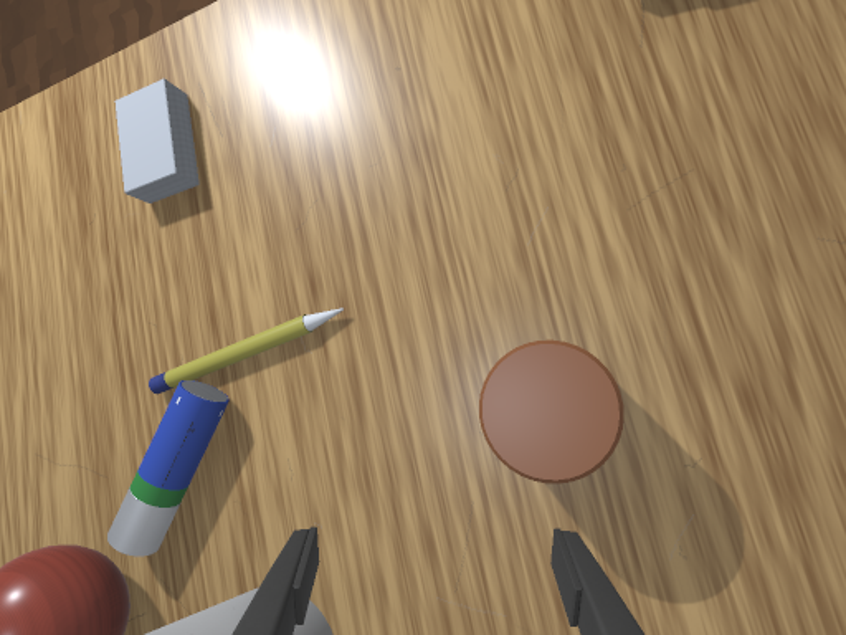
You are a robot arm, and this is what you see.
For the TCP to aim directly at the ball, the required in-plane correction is 13.4cm to the left and 6.3cm down.
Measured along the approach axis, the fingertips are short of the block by 14.4cm.
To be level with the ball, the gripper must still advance 4.8cm.
